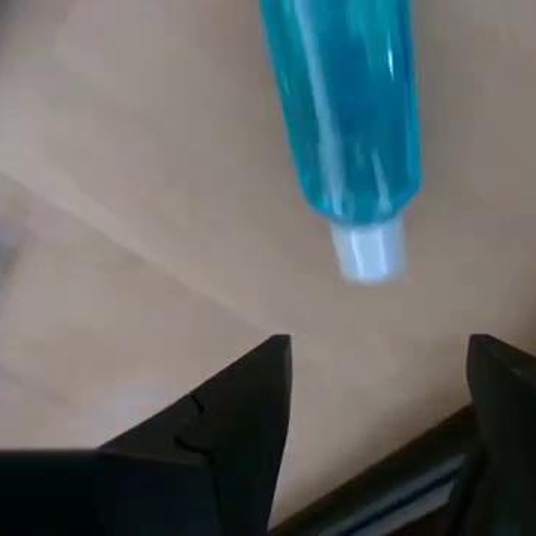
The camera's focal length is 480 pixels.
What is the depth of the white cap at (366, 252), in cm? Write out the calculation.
Real size ≈ 2.4 cm
Edges: (338, 256), (403, 249)
Apparent size = sqrt((403 - 338)^2 + (256 - 249)^2) = 65 px
Distance = focal length * real size / apparent size = 480 * 2.4 / 65 = 17.7 cm
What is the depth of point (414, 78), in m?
0.140
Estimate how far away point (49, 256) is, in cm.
17.7
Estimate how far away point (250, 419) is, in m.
0.071
